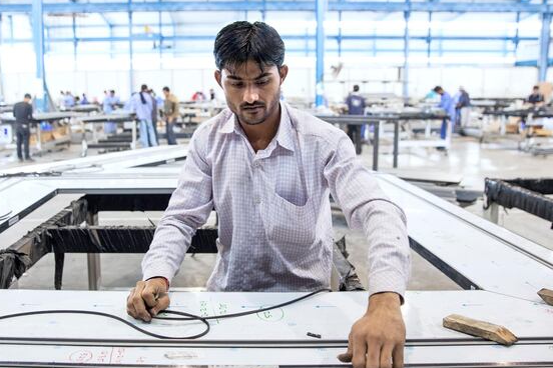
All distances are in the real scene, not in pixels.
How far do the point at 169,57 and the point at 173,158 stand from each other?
19.5 meters

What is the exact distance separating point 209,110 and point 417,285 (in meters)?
10.6

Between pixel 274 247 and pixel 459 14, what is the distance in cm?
2610

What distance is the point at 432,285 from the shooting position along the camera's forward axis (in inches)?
138

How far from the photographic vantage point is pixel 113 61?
23.0 metres

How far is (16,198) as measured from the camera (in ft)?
8.24

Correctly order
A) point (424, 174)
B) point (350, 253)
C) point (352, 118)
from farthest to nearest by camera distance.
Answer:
point (352, 118) > point (424, 174) > point (350, 253)

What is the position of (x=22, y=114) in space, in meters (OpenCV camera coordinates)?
(-4.41, -1.21, 8.21)

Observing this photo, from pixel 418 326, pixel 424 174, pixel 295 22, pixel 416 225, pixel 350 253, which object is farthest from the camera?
pixel 295 22

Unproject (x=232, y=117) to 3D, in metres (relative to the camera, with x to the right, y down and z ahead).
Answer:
(-0.14, -0.21, 1.51)

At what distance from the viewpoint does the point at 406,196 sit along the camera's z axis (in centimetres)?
282

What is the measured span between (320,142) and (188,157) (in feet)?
1.35

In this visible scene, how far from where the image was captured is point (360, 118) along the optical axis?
244 inches

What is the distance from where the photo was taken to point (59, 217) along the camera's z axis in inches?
95.9

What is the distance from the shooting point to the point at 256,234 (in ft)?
5.06

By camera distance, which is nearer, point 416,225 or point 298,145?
point 298,145

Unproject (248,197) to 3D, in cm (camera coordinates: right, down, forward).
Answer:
(-9, 4, 150)

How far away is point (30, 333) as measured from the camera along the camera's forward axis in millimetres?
1058

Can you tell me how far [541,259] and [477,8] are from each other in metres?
15.3

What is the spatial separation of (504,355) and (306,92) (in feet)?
58.2

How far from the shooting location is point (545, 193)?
12.4 ft

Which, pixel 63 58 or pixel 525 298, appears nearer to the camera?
pixel 525 298

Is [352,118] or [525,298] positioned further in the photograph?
[352,118]
